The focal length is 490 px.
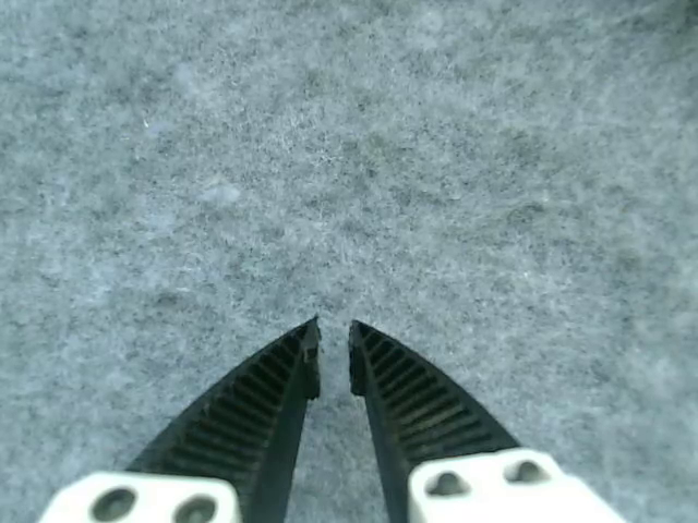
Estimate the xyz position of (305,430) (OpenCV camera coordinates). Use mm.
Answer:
(-12, 46, 133)

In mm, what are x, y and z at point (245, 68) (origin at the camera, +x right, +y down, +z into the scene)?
(-29, -55, 140)

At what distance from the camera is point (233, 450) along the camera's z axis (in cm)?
8.3

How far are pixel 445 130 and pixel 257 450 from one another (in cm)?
9.4

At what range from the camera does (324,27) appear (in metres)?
0.138

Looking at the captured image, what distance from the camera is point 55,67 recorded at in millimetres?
144

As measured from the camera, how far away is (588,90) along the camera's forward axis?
0.132 meters

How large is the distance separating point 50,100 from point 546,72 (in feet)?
0.462

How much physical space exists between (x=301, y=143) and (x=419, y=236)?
4.2cm

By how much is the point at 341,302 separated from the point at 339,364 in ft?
0.055

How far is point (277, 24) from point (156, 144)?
4.8 centimetres

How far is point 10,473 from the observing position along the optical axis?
13.9 cm

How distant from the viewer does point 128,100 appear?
0.142m

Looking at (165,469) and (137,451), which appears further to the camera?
(137,451)

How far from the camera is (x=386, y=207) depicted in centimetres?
13.5

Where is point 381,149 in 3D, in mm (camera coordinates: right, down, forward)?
(9, -31, 136)

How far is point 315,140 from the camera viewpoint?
13.7cm

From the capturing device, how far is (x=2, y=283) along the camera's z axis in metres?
0.142

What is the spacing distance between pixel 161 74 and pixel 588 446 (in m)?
0.154

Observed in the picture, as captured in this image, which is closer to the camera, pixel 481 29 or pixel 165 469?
pixel 165 469

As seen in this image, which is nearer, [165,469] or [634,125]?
[165,469]
